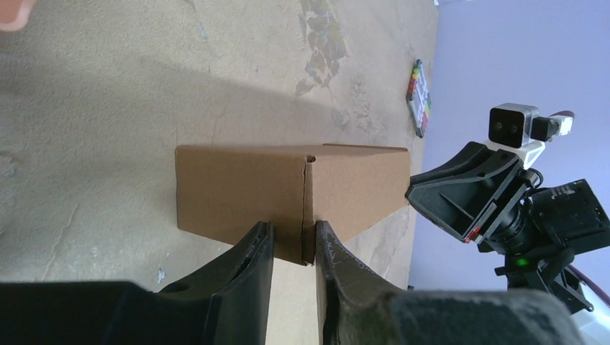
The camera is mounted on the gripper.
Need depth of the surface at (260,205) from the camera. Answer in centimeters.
15.2
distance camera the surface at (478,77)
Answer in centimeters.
72.8
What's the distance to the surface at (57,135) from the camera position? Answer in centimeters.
13.2
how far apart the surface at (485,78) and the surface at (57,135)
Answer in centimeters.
81.4
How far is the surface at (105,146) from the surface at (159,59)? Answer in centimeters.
5.6
